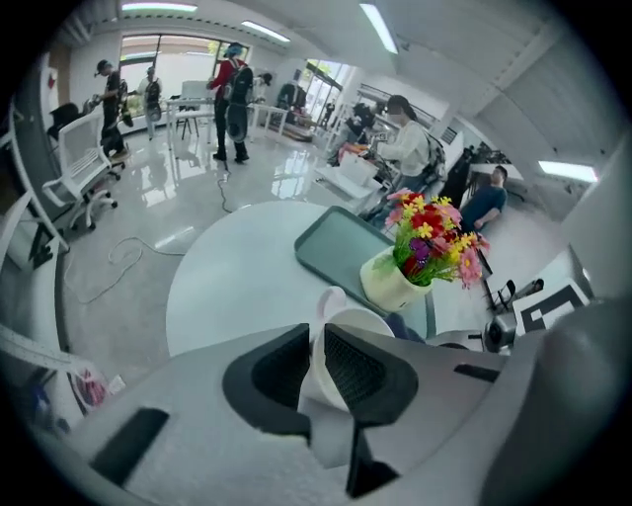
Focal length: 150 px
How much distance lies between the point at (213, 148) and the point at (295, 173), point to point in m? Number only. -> 1.39
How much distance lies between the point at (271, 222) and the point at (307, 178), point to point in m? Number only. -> 2.09
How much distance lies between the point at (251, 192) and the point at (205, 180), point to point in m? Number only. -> 0.54
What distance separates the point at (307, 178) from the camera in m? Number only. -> 2.10
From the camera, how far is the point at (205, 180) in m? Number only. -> 1.29
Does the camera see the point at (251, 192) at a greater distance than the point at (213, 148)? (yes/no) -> no
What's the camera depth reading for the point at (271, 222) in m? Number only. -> 0.28
